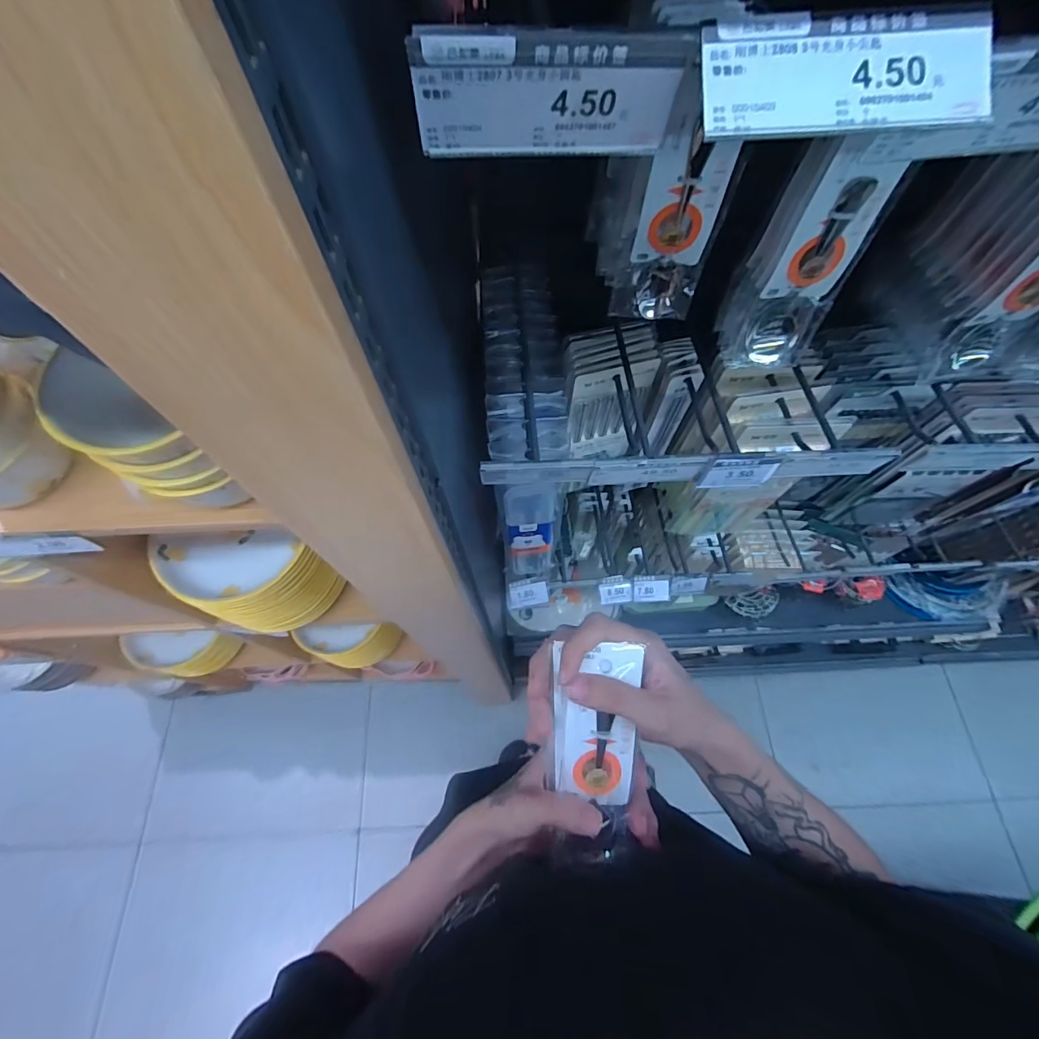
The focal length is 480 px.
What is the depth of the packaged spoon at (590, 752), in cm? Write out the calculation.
Opposite edges: (601, 642), (597, 862)
Actual size parallel to the image plane ≈ 15.5 cm
Apparent size = √((601 − 597)² + (862 − 642)²) = 220 px
Distance from the camera = focal length × actual size ÷ apparent size = 480 × 15.5 ÷ 220 = 33.8 cm
